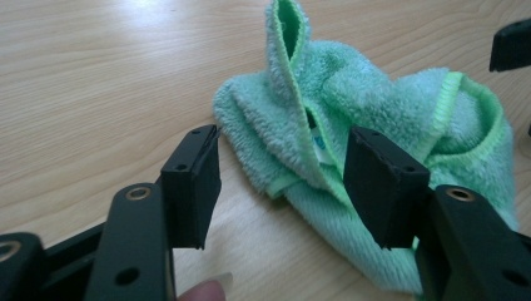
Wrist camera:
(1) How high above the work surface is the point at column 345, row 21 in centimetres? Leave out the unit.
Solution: 0.0
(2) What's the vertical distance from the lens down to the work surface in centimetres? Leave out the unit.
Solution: 13.7
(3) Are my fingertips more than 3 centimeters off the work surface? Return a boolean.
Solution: True
